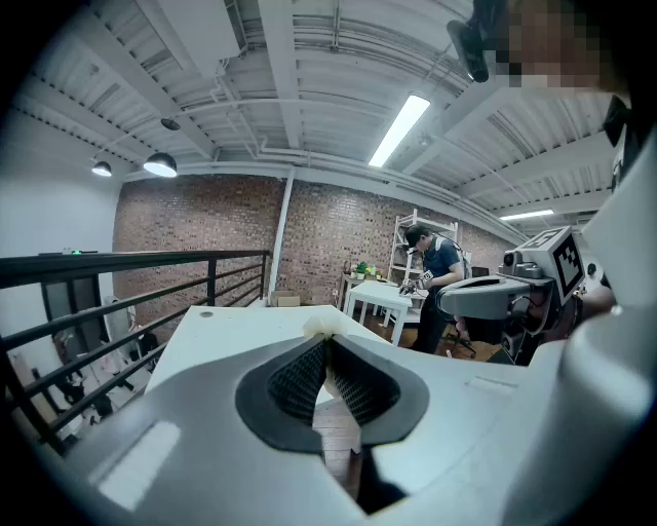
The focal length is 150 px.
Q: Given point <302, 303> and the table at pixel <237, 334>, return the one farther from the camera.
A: point <302, 303>
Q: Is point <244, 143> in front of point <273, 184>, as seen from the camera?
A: Yes.
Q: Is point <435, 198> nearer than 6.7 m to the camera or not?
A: Yes.
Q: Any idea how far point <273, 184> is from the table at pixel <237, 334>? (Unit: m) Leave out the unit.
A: 2.99
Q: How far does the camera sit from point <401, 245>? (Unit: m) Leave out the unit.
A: 2.75
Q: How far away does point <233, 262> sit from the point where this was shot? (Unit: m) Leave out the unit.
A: 2.81
